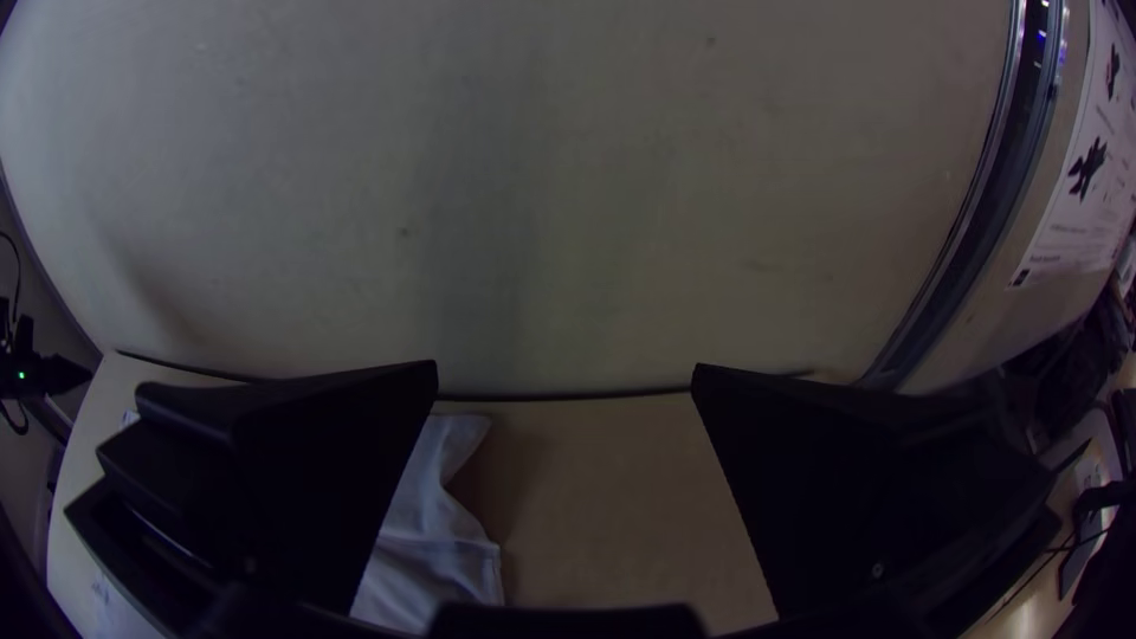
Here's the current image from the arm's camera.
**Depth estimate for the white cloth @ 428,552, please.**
0.250 m, roughly.

